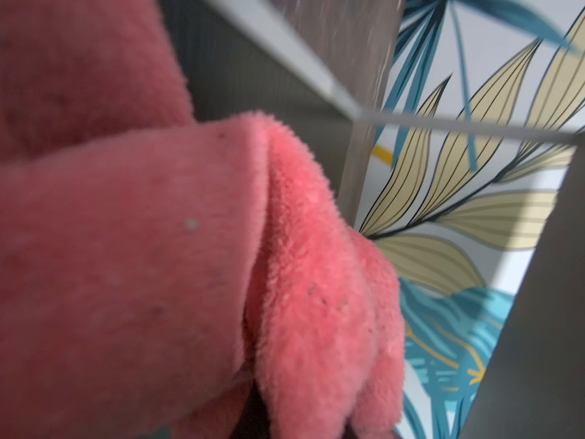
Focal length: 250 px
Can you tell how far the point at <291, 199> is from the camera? 7.1 cm
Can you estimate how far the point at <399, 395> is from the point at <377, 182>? 36.1 cm
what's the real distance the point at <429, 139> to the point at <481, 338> 29.5 cm
